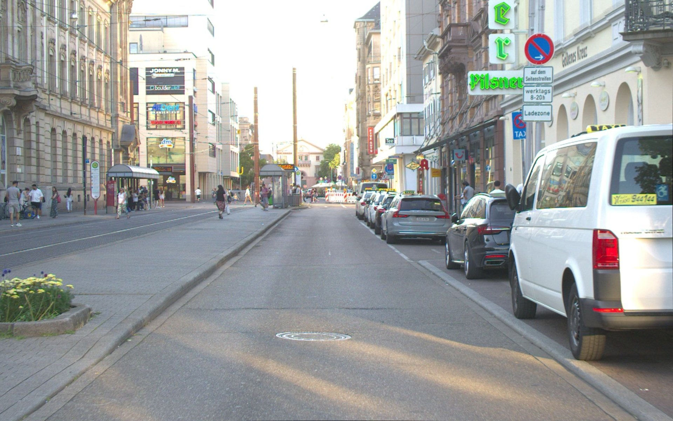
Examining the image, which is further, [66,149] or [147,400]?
[66,149]

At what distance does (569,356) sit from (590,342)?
465 mm

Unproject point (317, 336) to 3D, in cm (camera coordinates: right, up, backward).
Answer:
(-17, -130, -1205)

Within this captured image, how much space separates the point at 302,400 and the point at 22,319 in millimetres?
4476

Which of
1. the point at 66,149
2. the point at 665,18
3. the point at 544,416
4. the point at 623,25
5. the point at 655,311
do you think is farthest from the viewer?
the point at 66,149

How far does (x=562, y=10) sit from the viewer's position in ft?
120

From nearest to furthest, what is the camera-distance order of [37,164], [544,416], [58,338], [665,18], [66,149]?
[544,416]
[58,338]
[665,18]
[37,164]
[66,149]

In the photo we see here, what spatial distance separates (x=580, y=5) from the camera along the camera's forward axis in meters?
33.6

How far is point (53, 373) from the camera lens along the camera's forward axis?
9.60m

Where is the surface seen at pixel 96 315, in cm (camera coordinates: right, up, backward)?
(-255, -116, -1289)

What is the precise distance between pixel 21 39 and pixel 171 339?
55.2 meters

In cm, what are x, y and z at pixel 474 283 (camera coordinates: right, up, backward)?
(211, -115, -1809)

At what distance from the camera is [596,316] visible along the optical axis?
374 inches

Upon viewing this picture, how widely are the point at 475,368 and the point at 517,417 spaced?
82.1 inches

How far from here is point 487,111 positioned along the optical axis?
53.1 metres

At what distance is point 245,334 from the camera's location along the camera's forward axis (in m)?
12.1

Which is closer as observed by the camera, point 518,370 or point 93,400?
point 93,400

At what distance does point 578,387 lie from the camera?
8.87 meters

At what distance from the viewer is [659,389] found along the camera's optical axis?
28.3 ft

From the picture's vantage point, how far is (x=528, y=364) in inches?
394

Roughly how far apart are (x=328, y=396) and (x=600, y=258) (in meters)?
2.54

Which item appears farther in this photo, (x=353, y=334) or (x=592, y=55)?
(x=592, y=55)

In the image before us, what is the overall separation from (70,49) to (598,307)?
2899 inches
